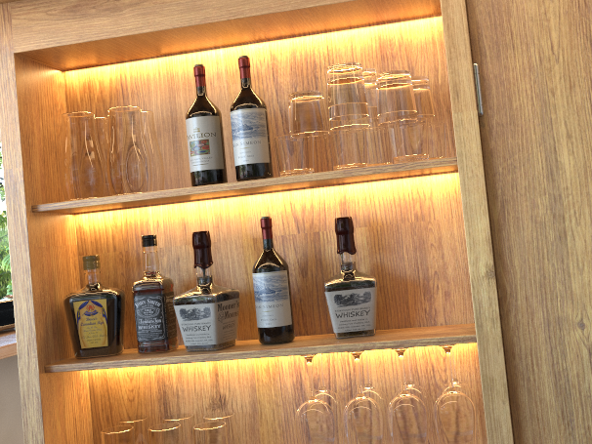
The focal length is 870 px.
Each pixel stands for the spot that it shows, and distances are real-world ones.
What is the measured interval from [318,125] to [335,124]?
0.06 meters

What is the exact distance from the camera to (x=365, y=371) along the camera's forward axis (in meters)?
2.07

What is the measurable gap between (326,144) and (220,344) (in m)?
0.55

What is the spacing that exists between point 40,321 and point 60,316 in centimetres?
9

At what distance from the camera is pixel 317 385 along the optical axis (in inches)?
84.1

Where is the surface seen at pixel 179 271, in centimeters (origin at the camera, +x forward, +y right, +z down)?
(221, -30, 13)

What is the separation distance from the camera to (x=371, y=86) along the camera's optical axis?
199cm

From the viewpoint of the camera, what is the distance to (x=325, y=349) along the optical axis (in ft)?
6.28

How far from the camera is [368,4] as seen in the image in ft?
6.28

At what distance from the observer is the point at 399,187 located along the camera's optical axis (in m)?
2.09

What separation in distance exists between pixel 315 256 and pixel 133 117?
0.55 m

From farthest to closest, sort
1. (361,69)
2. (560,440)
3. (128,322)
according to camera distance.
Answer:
(128,322), (361,69), (560,440)

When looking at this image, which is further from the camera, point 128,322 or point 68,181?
point 128,322

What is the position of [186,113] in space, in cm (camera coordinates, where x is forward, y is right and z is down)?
(206, -26, -26)

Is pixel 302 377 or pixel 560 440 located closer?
pixel 560 440

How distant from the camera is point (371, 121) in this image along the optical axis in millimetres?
1978

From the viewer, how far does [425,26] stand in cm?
207

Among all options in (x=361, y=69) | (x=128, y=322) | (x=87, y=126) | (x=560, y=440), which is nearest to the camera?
(x=560, y=440)

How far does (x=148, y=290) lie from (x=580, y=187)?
101 centimetres

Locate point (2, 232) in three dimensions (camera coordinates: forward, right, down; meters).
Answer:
(11.45, -3.85, 0.14)

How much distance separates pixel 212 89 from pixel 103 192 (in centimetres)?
38

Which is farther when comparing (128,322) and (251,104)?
(128,322)

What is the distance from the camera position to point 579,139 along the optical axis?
5.88ft
